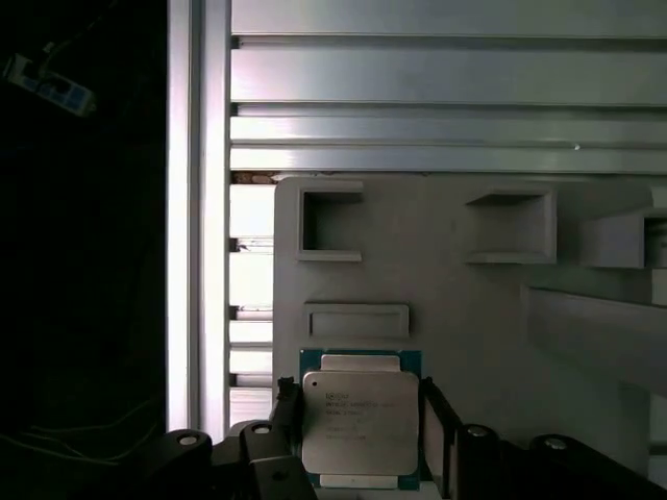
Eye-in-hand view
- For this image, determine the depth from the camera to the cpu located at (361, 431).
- Roughly 14.9 centimetres
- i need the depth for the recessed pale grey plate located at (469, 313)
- Roughly 23.4 centimetres
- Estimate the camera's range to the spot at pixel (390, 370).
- Roughly 15.5 centimetres
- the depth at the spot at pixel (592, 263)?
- Roughly 22.7 centimetres
